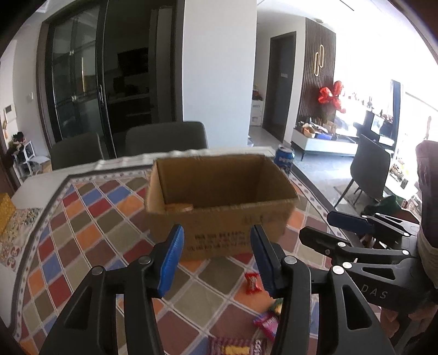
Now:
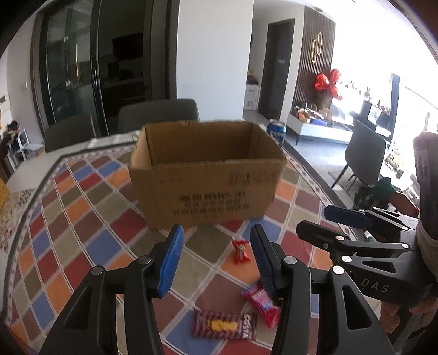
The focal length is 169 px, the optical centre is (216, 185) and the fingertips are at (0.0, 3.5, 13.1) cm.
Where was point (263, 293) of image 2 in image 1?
[273, 321]
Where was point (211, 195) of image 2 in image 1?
[225, 233]
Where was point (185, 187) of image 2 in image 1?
[201, 228]
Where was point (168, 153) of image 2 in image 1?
[179, 185]
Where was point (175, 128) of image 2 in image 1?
[187, 165]
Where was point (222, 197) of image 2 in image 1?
[236, 234]
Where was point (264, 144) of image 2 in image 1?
[274, 178]
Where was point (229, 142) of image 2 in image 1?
[240, 175]
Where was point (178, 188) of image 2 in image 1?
[194, 228]
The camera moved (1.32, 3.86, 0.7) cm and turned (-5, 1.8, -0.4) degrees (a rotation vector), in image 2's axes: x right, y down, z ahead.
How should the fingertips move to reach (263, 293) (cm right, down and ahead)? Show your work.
Match in image 1: (273, 321)
Lens distortion: too large to triangulate
Depth ≈ 20.7 cm
Right of the camera ≈ 7.0 cm
Down from the camera ≈ 16.2 cm
Offset = (right, down, depth) − fingertips = (7.0, 16.2, 20.7) − (0.0, 3.5, 13.1) = (7.0, 12.7, 7.6) cm
If I closed now, would that point be between the fingertips? no
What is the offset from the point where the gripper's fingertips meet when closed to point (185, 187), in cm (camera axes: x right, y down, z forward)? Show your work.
Match in image 1: (201, 228)
Lens distortion: small
With the camera's turn undone = (201, 228) rotated by (5, -1.8, 0.4) degrees = (196, 213)
Shift in y = 213 − 187 = 26 px
Pixels from centre = 213 − 185 = 28 px
Depth = (focal length × move down − pixels from centre × move ahead) / shift = (169 × 3.86 − 28 × 0.7) / 26 = (652.34 − 19.6) / 26 = 632.74 / 26 = 24.3 cm
Right of the camera = (x − centre x) × depth / focal length = (185 − 216) × 24.3 / 169 = -4.5 cm
Down from the camera = (y − centre y) × depth / focal length = (187 − 185) × 24.3 / 169 = 0.3 cm
Offset = (right, down, depth) − fingertips = (-4.5, 0.3, 24.3) − (0.0, 3.5, 13.1) = (-4.5, -3.2, 11.2) cm
If I closed now, would that point be between the fingertips? no
